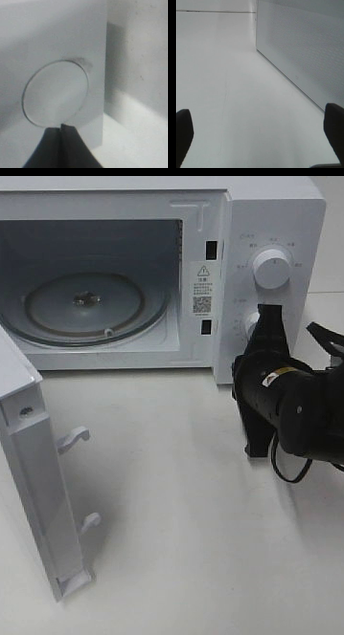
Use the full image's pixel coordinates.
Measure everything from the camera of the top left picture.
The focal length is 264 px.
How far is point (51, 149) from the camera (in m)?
0.09
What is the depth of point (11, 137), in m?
0.13
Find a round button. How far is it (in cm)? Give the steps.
Location: (55, 93)
Endpoints: (25, 115), (84, 71)
Apparent size = √((84 - 25)² + (115 - 71)²) = 74 px
Actual size ≈ 3.7 cm
Distance from the camera = focal length · actual size / apparent size = 264 · 3.7 / 74 = 13.2 cm
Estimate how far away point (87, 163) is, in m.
0.09
